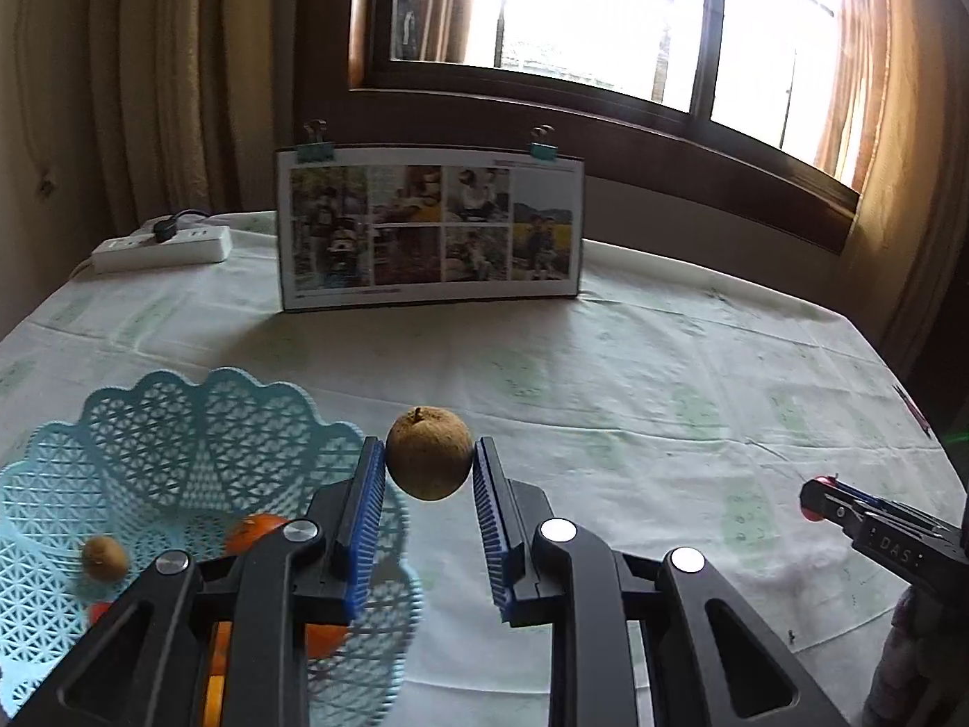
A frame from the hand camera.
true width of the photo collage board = 13.8 cm
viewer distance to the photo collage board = 36.1 cm
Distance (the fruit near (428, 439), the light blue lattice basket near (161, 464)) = 17.8 cm
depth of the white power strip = 42.8 cm
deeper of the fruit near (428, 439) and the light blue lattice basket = the light blue lattice basket
